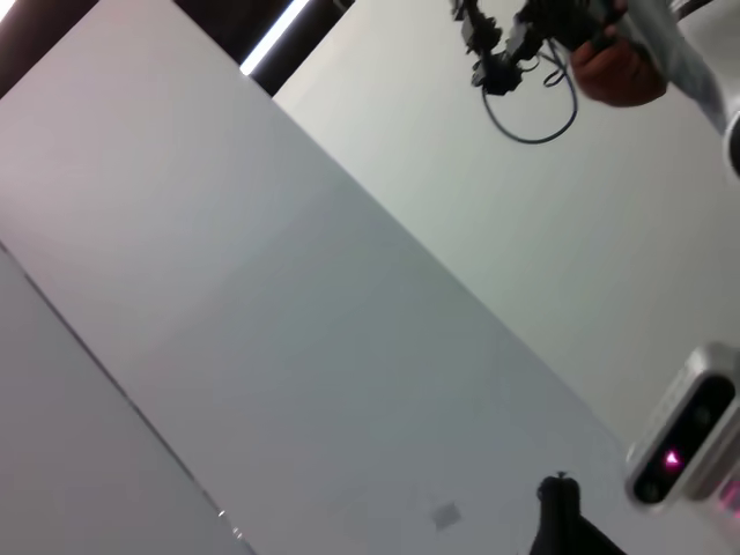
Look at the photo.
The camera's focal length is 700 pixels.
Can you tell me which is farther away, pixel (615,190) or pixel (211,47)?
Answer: pixel (615,190)
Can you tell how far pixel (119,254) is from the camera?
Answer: 35.8 inches
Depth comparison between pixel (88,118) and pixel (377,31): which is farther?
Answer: pixel (377,31)
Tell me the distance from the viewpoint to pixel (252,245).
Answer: 35.0 inches
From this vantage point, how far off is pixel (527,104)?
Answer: 71.1 inches
